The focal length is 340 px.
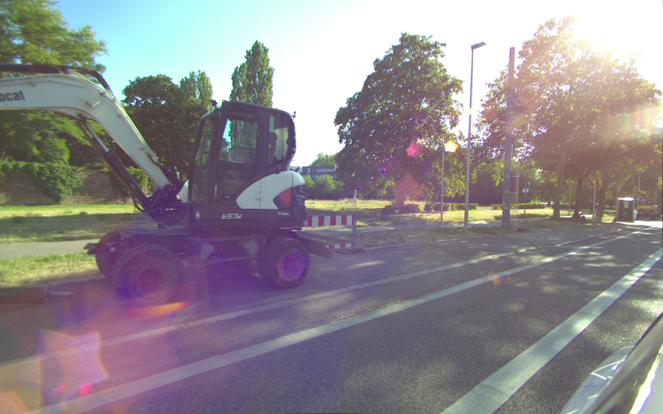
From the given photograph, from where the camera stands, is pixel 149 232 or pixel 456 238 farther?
pixel 456 238

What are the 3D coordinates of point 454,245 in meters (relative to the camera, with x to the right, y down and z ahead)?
(4.17, 1.35, 11.19)

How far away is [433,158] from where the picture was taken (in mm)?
29509

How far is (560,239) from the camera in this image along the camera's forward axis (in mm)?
15040

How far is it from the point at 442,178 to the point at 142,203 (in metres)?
28.7

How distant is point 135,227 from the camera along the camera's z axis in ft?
17.4

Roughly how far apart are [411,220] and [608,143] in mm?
22652

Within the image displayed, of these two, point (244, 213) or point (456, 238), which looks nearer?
point (244, 213)

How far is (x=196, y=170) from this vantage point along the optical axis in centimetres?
557

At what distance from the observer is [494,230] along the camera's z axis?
16.7 m

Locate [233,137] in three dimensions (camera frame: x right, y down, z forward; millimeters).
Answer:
(-1418, -957, 5187)

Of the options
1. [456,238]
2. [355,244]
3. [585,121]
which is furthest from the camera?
[585,121]

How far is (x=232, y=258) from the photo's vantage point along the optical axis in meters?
6.89

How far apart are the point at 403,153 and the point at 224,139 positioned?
84.1 ft

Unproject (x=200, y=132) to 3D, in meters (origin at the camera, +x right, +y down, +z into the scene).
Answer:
(-2.09, -1.12, 5.65)

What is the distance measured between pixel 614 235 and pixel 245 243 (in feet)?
65.3

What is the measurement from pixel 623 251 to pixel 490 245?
413 centimetres

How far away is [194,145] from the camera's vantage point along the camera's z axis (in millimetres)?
5689

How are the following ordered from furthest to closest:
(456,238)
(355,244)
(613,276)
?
(456,238) → (355,244) → (613,276)

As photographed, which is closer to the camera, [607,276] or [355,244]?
[607,276]

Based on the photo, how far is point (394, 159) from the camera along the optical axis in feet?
96.5

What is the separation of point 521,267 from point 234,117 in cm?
753

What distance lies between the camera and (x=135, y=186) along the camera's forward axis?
16.5 ft
